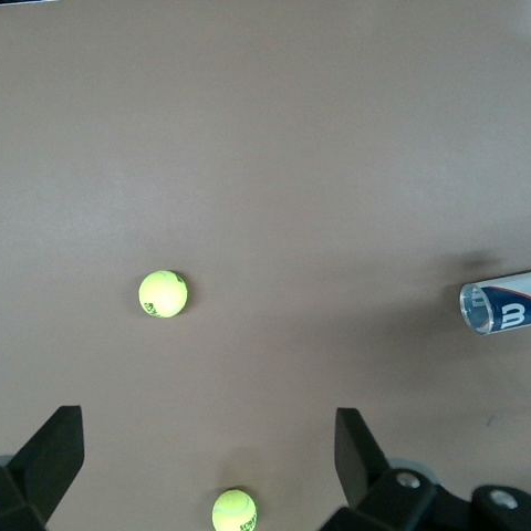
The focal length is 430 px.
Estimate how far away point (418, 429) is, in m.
0.668
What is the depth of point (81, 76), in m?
0.624
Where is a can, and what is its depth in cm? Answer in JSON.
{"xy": [521, 304], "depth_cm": 57.0}
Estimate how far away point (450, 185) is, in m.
0.635
